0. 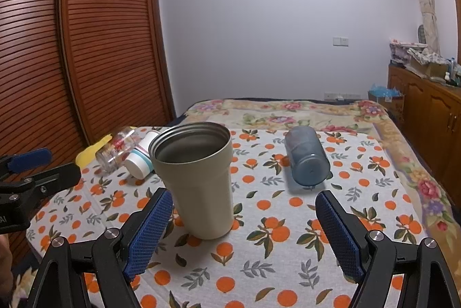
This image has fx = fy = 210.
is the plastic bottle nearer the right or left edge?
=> Right.
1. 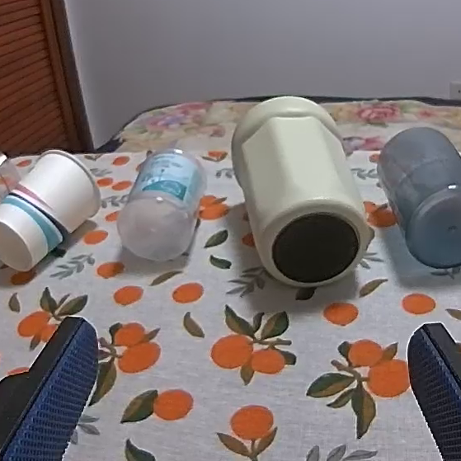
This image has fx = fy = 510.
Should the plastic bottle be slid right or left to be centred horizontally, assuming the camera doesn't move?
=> Right.
